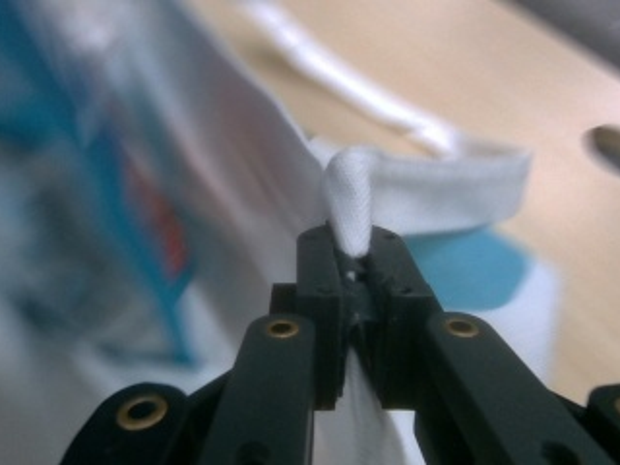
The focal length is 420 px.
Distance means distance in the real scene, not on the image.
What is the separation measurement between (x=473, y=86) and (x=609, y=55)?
5.499ft

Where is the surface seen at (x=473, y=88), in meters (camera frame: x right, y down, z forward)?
(0.122, -0.107, 0.314)

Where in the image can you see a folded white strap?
[351, 200]

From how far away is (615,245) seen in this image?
0.828 feet

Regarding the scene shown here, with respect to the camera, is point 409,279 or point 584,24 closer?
point 409,279

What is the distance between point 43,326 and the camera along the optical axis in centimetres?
18.7

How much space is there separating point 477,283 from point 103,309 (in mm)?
187

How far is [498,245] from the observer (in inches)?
9.48

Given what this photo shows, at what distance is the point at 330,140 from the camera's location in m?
0.269

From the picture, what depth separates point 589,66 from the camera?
349 millimetres

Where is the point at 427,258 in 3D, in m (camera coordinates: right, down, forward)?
(0.063, 0.014, 0.228)

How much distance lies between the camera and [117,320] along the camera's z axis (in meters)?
0.190

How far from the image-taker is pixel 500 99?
1.019 feet

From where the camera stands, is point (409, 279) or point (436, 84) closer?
point (409, 279)

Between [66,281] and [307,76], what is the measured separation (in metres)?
0.200

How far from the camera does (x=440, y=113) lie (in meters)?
0.293

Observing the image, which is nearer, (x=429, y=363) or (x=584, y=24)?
(x=429, y=363)

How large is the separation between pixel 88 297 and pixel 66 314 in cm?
1.1
